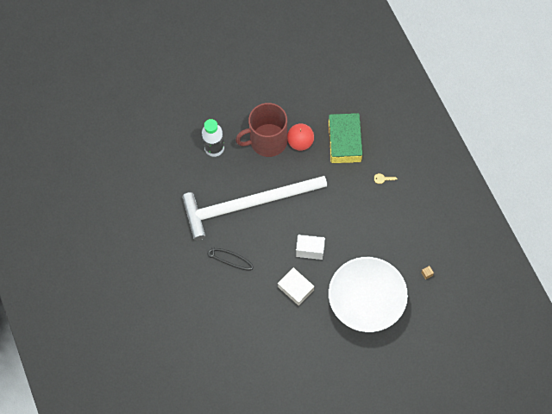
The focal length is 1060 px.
**depth of the mug at 266,130
(1) 15 feet
(2) 8 feet
(3) 27 feet**
2

**What's the depth to the block at 310,247?
(1) 15 feet
(2) 8 feet**
2

**From where this photo was taken, how far away is the bottle at 212,138?
(1) 8 feet
(2) 75 feet
(3) 17 feet
(4) 36 feet**
1

**Give me the range from the camera to the spot at 333,289.
(1) 12 feet
(2) 3 feet
(3) 8 feet
(4) 5 feet**
3

